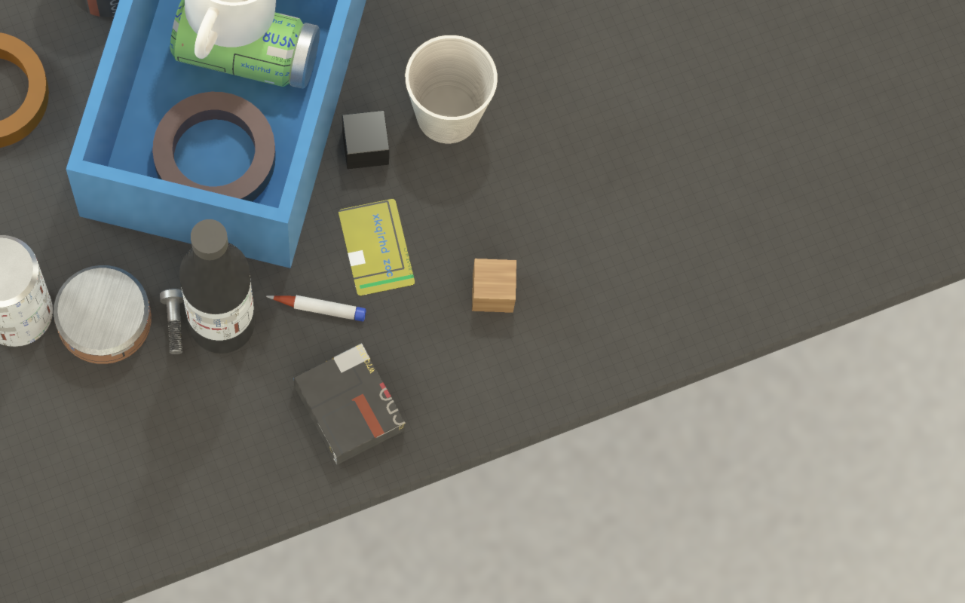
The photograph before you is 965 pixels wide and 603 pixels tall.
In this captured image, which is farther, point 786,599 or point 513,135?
point 786,599

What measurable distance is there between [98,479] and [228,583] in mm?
846

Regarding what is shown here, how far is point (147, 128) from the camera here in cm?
236.0

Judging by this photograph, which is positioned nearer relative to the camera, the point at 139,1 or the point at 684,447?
the point at 139,1

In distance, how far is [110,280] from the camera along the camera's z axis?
2279mm

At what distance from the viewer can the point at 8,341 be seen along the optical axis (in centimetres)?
227.4

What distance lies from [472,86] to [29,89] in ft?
1.34

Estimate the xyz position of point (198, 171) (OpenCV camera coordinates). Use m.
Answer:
(-0.263, -0.120, 2.350)

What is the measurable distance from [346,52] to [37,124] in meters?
0.29

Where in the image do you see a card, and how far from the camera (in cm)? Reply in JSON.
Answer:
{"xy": [376, 247], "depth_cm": 233.8}

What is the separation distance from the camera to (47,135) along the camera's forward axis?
2.36 meters

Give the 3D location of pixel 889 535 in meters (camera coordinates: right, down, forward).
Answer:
(0.503, 0.290, 3.143)

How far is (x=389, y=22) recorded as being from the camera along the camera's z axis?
2.41 m

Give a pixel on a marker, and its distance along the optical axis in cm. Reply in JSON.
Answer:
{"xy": [322, 307], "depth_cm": 230.5}

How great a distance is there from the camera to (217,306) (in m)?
2.17

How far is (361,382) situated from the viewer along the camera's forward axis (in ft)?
7.44

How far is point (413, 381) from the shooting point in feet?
7.55

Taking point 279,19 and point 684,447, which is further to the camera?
point 684,447

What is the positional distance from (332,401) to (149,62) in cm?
38.0
